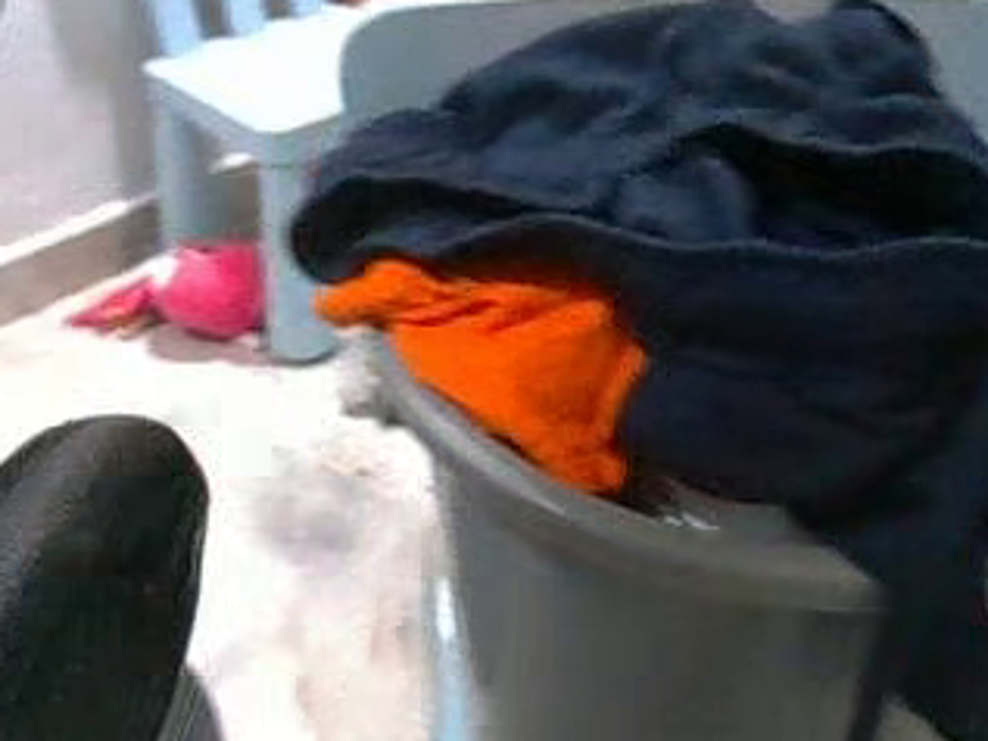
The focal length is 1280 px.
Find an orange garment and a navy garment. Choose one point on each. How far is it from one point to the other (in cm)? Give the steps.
Orange garment: pixel (531, 356), depth ≈ 40.4 cm
Navy garment: pixel (808, 238), depth ≈ 39.9 cm
Gap across the image ≈ 9.4 cm
Depth gap = 40.4 − 39.9 = 0.5 cm
Distance = √(gap across the image² + depth gap²) = √(9.4² + 0.5²) = 9.4 cm
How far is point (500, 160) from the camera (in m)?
0.47
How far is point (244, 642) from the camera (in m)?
1.18
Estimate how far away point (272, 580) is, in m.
1.24
